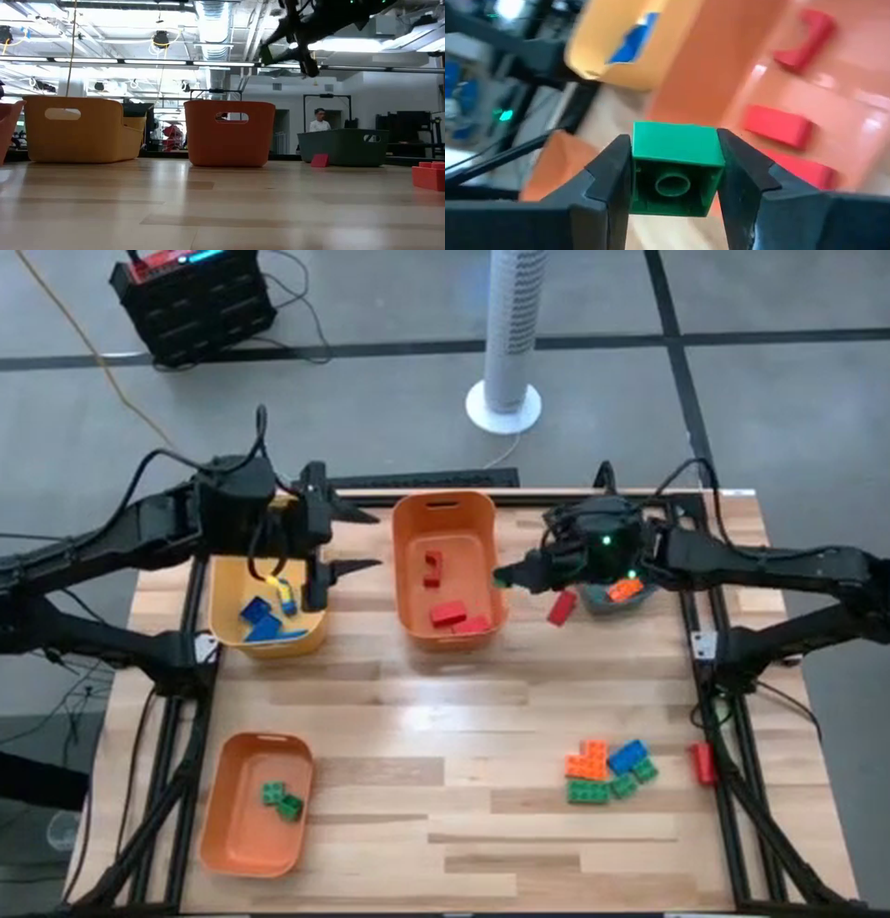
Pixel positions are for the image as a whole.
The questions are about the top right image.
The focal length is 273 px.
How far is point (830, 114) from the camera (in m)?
0.264
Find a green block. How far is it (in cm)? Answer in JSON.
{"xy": [676, 167], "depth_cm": 9.5}
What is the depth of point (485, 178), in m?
0.631
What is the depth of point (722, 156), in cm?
8.7
